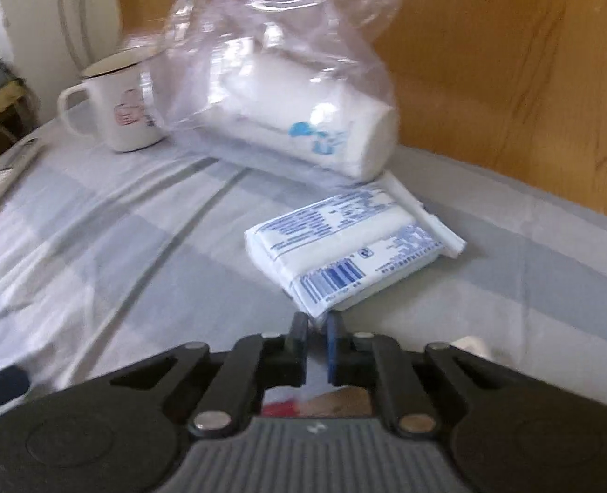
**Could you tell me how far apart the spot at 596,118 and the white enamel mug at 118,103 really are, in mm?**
Roughly 498 millimeters.

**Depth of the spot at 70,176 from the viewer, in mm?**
I'd say 316 millimeters.

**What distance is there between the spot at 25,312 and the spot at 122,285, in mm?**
Around 99 millimeters.

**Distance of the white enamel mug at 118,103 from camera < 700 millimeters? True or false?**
True

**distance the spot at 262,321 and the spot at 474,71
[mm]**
Approximately 310 millimeters.

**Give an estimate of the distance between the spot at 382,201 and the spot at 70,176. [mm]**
Around 333 millimeters, point to point.

